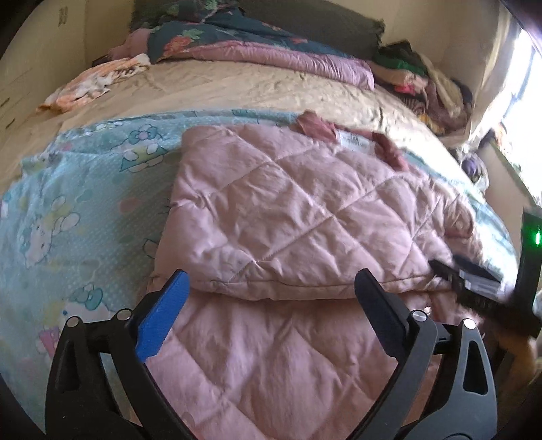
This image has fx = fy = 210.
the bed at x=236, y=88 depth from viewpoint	50.5 cm
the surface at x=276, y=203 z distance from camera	16.0 cm
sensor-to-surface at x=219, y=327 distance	12.7 cm
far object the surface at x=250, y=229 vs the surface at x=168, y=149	the surface at x=168, y=149
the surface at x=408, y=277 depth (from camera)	14.1 cm
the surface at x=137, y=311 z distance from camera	6.7 cm
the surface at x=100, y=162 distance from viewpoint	22.6 cm
